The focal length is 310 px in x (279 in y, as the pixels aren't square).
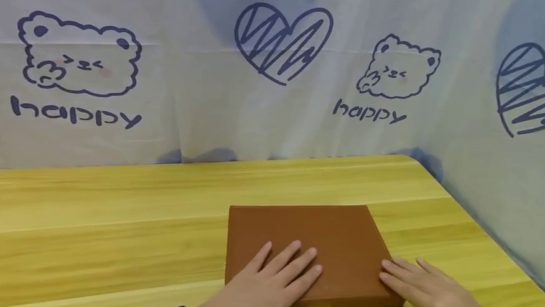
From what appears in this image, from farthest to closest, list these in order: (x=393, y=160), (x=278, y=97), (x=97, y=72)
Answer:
1. (x=393, y=160)
2. (x=278, y=97)
3. (x=97, y=72)

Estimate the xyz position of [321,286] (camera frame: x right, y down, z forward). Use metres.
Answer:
(0.062, 0.183, 0.392)

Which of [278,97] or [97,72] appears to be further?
[278,97]

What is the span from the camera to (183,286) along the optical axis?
44.4 centimetres

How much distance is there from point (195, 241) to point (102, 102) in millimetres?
337

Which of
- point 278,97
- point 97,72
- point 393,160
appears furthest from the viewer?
point 393,160

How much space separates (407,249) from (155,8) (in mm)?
624

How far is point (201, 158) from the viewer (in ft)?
2.400

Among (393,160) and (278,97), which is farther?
(393,160)

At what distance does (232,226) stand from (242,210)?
0.119 feet

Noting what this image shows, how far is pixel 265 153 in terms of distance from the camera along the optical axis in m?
0.758

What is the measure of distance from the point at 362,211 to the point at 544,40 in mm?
427

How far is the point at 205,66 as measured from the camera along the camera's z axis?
0.582m

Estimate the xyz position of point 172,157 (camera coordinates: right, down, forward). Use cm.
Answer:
(-22.4, 0.9, 71.9)

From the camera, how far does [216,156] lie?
2.419 ft

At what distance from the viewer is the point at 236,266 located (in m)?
0.406

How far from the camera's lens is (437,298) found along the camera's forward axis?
0.339 m

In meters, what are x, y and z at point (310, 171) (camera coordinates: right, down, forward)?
(0.088, 0.045, 0.710)

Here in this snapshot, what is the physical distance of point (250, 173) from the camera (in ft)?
2.260

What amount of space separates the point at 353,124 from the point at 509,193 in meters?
0.351

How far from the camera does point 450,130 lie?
2.283 ft

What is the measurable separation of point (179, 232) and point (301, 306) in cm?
25.3
